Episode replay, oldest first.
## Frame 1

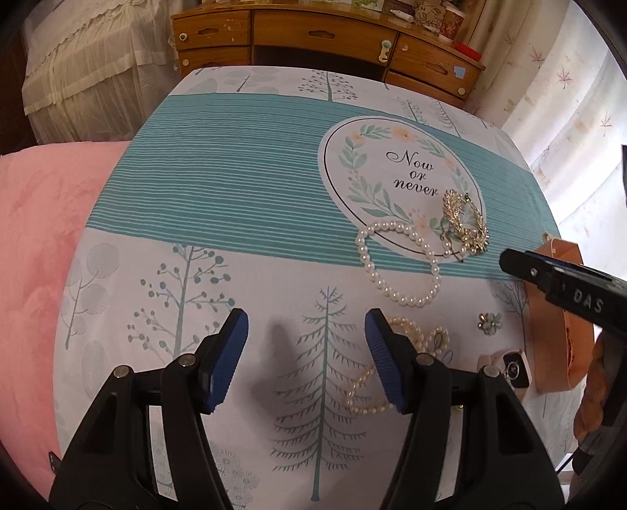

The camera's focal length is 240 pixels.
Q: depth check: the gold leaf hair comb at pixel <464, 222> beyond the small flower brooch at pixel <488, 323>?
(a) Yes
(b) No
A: a
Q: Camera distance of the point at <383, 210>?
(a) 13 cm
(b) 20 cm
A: b
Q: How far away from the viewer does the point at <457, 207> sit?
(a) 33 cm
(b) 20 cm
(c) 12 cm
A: b
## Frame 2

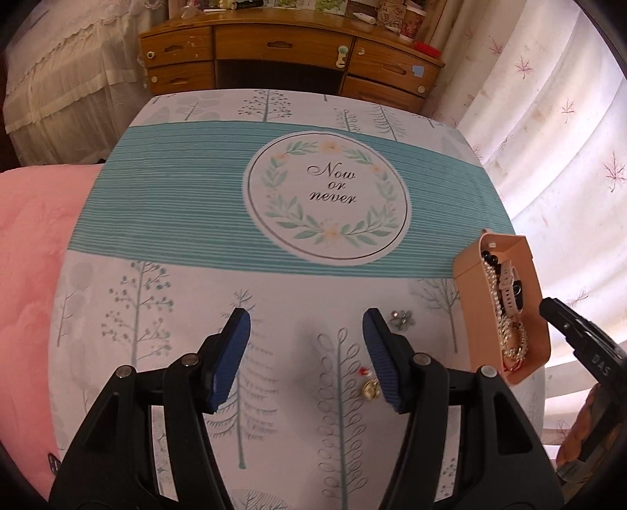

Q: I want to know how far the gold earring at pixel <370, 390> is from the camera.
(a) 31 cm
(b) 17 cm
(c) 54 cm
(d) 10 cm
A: b
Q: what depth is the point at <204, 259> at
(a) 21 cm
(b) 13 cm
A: a
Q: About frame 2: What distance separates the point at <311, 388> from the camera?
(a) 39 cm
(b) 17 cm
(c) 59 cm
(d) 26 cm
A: b
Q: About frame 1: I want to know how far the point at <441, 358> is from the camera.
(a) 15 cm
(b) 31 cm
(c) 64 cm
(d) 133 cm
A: a
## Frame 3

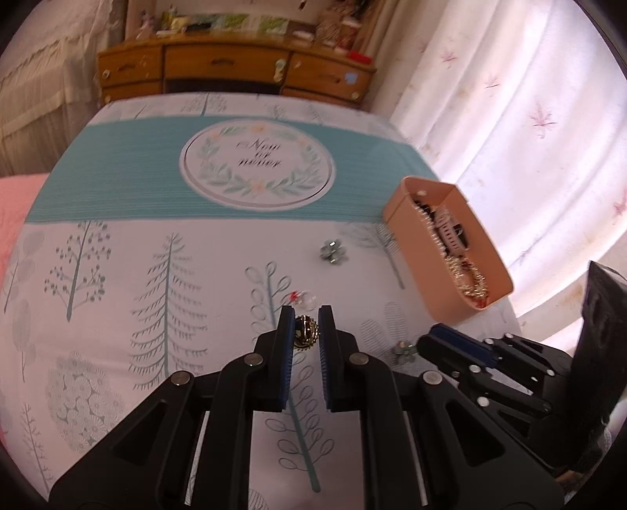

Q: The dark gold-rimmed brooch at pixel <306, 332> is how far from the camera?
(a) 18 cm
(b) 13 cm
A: b
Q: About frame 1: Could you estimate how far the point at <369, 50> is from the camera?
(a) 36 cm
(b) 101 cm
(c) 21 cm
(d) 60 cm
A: d
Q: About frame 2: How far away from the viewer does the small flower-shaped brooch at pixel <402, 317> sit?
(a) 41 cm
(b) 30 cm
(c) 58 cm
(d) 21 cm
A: d
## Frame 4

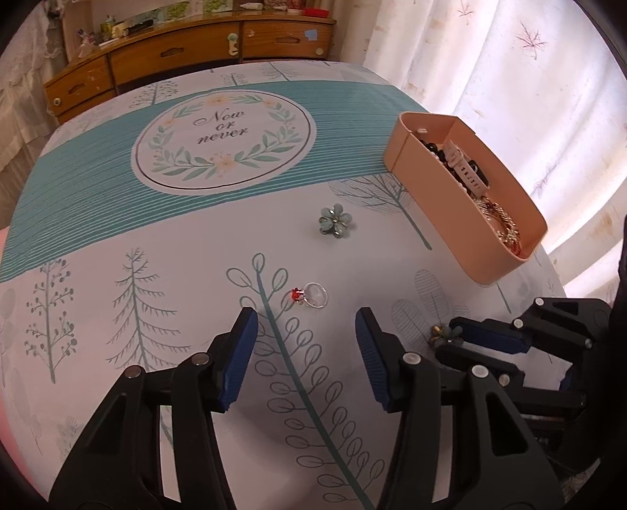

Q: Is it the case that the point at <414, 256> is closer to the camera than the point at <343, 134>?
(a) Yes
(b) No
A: a
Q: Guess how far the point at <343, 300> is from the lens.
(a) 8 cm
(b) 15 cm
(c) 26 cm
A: b
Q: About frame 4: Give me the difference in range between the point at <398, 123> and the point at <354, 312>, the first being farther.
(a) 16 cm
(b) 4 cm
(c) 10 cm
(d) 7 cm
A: b
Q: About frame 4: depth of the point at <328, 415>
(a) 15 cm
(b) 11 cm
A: b
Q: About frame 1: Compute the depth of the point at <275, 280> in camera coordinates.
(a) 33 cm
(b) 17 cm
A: b
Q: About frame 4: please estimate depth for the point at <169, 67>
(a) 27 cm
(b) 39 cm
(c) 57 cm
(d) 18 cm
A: c
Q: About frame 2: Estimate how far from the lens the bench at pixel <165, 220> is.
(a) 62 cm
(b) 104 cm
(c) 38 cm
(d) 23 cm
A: d
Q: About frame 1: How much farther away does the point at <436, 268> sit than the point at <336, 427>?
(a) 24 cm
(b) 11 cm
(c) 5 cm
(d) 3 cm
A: c
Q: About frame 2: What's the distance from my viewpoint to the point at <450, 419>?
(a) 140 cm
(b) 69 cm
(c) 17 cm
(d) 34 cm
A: c
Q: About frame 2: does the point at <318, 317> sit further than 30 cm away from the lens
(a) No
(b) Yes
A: a
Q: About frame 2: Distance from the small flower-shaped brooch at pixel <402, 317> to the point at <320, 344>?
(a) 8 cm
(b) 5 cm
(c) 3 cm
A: a
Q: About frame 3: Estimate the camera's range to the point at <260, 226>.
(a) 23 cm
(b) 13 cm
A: a
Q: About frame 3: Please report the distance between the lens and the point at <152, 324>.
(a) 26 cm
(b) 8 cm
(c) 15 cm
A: c
